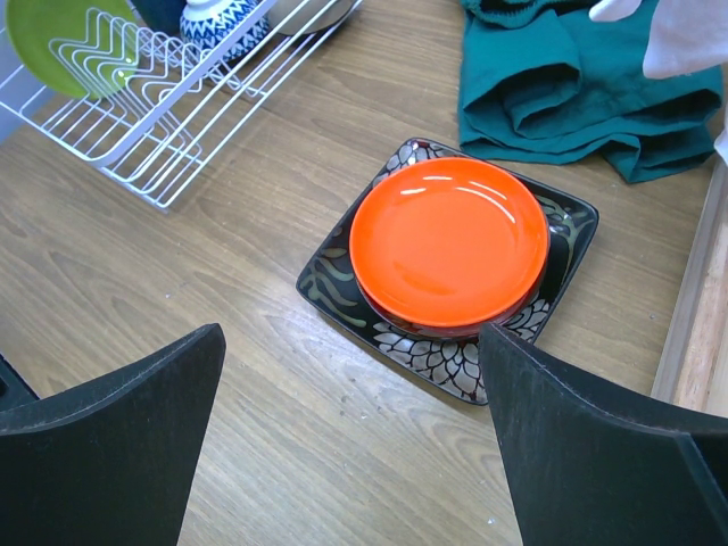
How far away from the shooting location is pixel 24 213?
542 millimetres

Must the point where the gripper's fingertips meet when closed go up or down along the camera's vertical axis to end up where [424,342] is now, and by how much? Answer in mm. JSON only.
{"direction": "down", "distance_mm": 33}

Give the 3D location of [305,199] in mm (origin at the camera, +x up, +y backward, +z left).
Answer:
(78, -457, 63)

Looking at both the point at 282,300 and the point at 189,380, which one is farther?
the point at 282,300

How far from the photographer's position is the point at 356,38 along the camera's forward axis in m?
0.555

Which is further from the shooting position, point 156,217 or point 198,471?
point 156,217

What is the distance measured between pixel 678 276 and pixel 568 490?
1.103 ft

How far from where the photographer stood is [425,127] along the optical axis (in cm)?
46.6

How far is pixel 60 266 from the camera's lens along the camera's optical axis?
0.489m

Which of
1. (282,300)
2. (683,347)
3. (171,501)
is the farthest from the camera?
(282,300)

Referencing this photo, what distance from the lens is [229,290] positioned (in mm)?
428

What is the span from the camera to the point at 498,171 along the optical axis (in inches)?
14.04

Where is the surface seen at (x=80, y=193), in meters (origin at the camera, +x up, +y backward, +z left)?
(0.099, -0.536, 0.348)

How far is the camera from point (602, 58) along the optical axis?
380 mm

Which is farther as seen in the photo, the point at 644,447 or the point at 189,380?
the point at 189,380

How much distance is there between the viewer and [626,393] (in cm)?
8.6

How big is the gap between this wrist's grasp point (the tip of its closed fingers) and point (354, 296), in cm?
23.3

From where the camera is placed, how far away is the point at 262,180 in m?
0.481

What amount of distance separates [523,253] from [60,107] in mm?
661

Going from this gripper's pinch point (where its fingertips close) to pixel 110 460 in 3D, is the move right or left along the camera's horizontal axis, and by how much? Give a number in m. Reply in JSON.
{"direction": "left", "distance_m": 0.043}

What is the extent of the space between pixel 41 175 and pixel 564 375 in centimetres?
67.8

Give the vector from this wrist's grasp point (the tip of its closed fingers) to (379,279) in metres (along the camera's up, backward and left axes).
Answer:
(0.017, -0.194, -0.015)

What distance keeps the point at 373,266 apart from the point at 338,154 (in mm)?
180

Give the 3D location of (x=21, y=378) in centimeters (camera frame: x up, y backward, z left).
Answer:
(-10.2, -43.7, 34.3)

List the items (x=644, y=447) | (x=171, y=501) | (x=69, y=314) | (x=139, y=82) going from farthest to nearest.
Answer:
(x=139, y=82)
(x=69, y=314)
(x=171, y=501)
(x=644, y=447)

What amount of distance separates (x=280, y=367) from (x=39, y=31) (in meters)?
0.505

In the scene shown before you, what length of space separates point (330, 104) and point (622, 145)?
30.5cm
